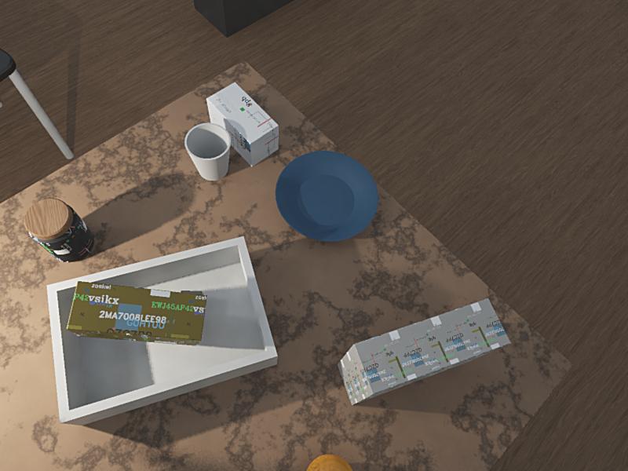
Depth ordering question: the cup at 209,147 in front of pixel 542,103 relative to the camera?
yes
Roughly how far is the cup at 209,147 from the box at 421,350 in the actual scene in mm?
approximately 533 mm
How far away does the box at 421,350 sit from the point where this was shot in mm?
approximately 603 mm
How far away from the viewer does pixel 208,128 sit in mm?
approximately 827 mm
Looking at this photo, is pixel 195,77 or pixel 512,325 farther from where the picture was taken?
pixel 195,77
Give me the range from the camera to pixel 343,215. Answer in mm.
approximately 859 mm
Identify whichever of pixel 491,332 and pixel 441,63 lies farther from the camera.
pixel 441,63
